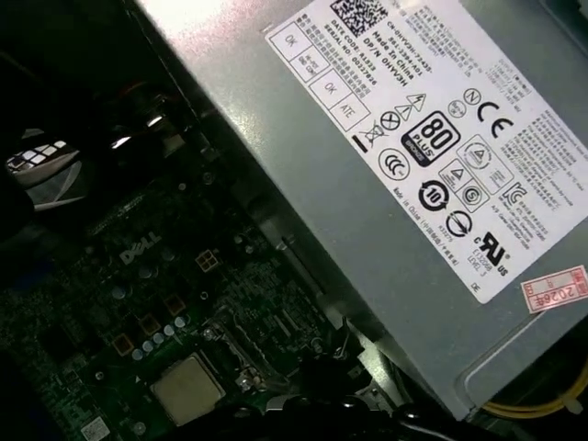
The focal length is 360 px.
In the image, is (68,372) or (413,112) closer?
(413,112)

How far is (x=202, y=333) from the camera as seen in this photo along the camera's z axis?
21.3 centimetres

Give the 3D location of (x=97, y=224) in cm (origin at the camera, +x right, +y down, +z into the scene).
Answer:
(-11.9, 0.0, 21.9)

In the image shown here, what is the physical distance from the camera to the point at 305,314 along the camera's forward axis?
21.7cm

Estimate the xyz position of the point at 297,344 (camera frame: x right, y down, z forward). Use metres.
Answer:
(0.002, 0.071, 0.215)

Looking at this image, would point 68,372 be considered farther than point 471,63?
Yes

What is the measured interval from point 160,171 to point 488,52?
6.45 inches

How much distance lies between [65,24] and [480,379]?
0.155m

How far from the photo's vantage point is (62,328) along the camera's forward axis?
21.1 cm

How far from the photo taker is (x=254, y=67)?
83mm

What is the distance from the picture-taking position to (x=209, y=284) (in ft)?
0.714

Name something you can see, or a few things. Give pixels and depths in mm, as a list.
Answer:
- grey power supply (413, 138): 82 mm
- cpu (187, 387): 205 mm

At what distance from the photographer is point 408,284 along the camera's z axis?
0.079m

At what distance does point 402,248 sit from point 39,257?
0.167 m

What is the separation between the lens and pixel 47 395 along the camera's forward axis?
0.681 feet

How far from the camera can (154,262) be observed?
21.8cm

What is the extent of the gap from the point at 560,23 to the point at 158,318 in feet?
0.710
